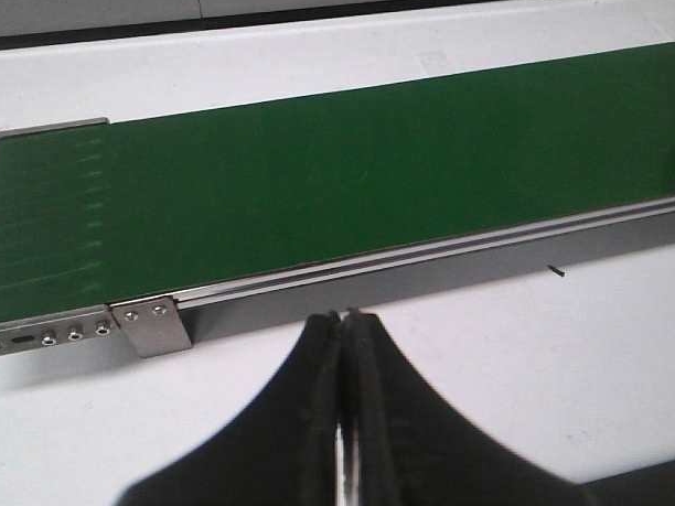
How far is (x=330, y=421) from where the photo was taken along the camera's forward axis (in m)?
0.081

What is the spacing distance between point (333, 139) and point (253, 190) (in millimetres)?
72

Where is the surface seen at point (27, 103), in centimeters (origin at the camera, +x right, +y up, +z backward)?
(-28.4, 13.7, -49.5)

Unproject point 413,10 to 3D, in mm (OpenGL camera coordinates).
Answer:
(85, 272, -596)

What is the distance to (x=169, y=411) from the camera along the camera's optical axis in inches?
13.72

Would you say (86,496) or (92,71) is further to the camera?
(92,71)

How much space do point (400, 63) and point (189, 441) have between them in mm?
400

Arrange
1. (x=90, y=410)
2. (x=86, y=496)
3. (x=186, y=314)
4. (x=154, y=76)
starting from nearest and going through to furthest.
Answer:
(x=86, y=496) → (x=90, y=410) → (x=186, y=314) → (x=154, y=76)

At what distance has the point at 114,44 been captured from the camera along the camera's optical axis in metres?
0.545

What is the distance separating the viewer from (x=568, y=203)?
14.07 inches

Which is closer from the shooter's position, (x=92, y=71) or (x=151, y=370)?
(x=151, y=370)

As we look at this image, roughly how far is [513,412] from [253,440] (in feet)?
1.047

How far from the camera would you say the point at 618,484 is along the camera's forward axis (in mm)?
328

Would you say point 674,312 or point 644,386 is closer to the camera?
point 644,386

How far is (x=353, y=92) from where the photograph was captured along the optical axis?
0.414 meters

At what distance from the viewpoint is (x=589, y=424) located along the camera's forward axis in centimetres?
35.0

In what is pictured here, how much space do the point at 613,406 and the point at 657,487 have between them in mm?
51

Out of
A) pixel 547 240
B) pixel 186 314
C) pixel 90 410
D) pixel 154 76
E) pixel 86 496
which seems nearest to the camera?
pixel 86 496

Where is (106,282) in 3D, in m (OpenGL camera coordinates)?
(-0.134, -0.017, -0.317)

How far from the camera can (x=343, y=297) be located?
1.300ft

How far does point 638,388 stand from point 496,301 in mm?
104

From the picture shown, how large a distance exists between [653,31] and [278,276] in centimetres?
52.7

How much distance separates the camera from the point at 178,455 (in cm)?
33.1
